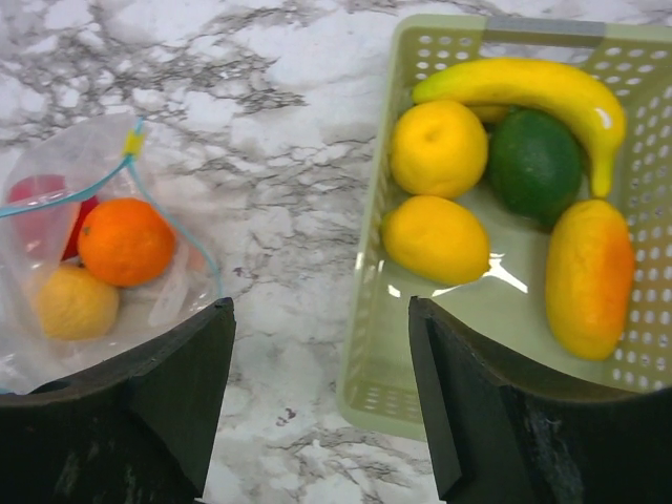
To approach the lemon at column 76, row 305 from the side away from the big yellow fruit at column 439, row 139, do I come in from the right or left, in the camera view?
left
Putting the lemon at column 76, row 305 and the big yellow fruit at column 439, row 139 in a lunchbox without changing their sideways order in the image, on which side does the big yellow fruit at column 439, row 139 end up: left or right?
right
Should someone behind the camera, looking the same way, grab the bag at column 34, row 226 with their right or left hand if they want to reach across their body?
right
